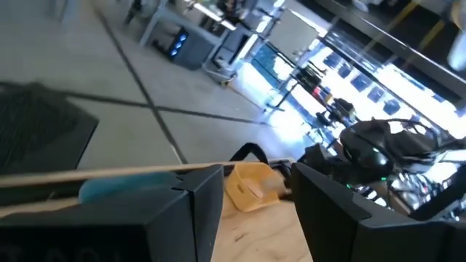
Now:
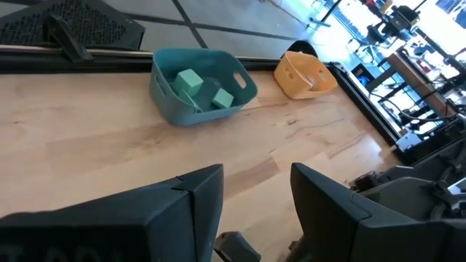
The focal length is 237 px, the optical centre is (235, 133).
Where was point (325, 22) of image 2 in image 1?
[280, 107]
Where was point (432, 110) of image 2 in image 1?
[378, 194]
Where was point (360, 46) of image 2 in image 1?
[312, 128]
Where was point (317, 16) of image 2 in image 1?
[273, 102]
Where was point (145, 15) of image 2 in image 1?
[107, 98]
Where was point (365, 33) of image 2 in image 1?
[315, 118]
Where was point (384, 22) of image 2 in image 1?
[328, 111]
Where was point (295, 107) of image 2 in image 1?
[243, 218]
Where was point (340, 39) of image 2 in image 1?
[293, 122]
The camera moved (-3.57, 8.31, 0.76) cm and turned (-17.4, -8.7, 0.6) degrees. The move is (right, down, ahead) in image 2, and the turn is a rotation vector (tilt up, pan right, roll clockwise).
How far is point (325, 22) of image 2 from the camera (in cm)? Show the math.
Match in image 1: (280, 107)
Lens distortion: small
With the camera's turn undone = (280, 107) rotated by (17.4, 8.7, -0.6) degrees = (324, 25)
Disparity in y = 25 − 22 = 3 px, too small to triangulate
Depth by eye ≈ 433.7 cm
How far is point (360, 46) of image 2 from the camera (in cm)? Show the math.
Match in image 1: (312, 128)
Lens distortion: small
With the camera's turn undone = (312, 128) rotated by (17.4, 8.7, -0.6) degrees = (360, 49)
Disparity in y = 49 − 46 = 3 px, too small to triangulate
Depth by eye ≈ 400.2 cm
